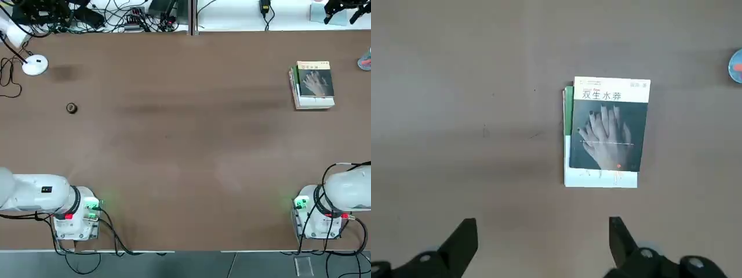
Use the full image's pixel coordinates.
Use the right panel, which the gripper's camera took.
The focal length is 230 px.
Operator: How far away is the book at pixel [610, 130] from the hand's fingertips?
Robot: approx 38.7 centimetres
